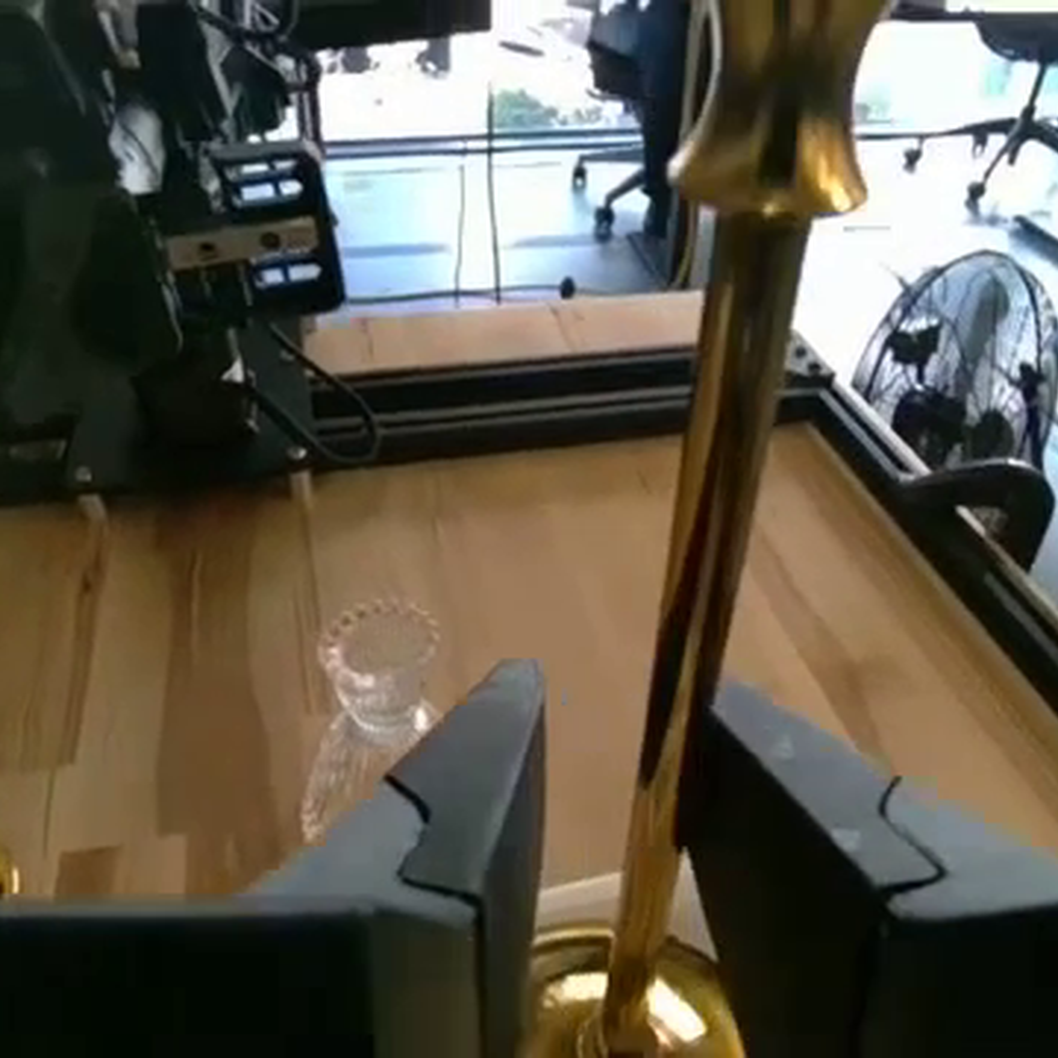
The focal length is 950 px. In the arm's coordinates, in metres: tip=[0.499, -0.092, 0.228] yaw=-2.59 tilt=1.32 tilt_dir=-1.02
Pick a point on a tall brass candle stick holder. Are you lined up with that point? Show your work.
Tall brass candle stick holder: pixel (718, 442)
Going straight down, the gripper lands at: (591, 1009)
Gap right in the image ≈ 0.002 m
Gap up in the image ≈ -0.019 m (as if seen from straight overhead; perspective puts the point's pixel above the landing spot)
Image right, in the arm's axes = (cos(yaw), sin(yaw)) = (cos(-2.59), sin(-2.59)) = (-0.852, -0.524)
Image up, in the arm's axes = (-sin(yaw), cos(yaw)) = (0.524, -0.852)
Move = gap right × image right + gap up × image up = 0.002 × (-0.852, -0.524) + (-0.019) × (0.524, -0.852) = (-0.012, 0.015) m
Goal = tip + move = (0.499, -0.092) + (-0.012, 0.015) = (0.487, -0.077) m
Distance to move = √((-0.012)² + 0.015²) = 0.019 m
Lined up (within 0.02 m)? 0.019 < 0.02, so yes
